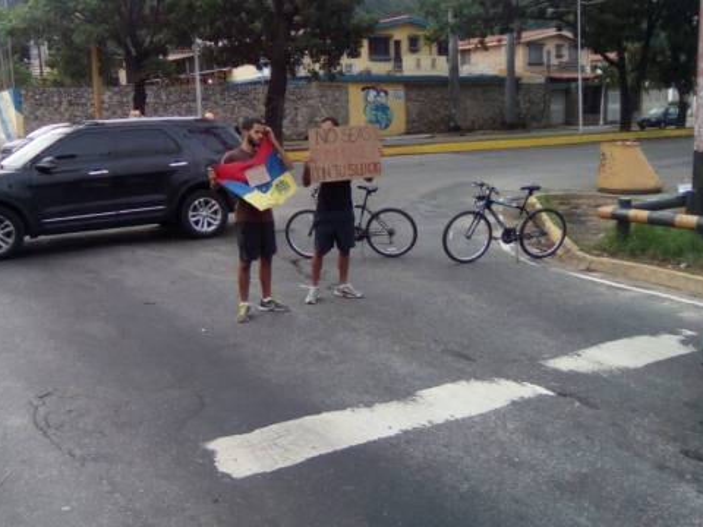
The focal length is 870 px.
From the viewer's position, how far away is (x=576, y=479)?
461 cm

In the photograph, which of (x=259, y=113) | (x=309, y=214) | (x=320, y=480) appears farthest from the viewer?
(x=259, y=113)

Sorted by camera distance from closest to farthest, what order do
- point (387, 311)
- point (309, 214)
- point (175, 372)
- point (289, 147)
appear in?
point (175, 372) → point (387, 311) → point (309, 214) → point (289, 147)

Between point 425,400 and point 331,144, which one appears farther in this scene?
point 331,144

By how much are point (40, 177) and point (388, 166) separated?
13.5 meters

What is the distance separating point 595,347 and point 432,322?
1513 millimetres

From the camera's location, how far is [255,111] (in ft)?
127

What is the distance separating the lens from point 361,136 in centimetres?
892

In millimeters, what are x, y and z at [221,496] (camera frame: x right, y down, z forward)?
(-673, 1213, 4516)

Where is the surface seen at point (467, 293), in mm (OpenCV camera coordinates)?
(1207, 311, 8973)

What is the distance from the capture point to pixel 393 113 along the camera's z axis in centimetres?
4325

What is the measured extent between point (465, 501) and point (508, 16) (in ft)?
105

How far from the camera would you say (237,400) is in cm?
592

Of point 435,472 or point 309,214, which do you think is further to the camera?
point 309,214

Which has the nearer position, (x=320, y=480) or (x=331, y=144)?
(x=320, y=480)

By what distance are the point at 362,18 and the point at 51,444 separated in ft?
92.0

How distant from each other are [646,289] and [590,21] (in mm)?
29980

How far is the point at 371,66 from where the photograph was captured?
2103 inches

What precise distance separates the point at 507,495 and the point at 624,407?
157 centimetres

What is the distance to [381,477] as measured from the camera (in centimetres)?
467

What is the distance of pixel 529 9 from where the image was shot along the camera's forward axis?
35.3m

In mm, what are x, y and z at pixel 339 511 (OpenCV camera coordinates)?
(-62, 1237, 4322)

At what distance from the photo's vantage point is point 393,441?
516 cm
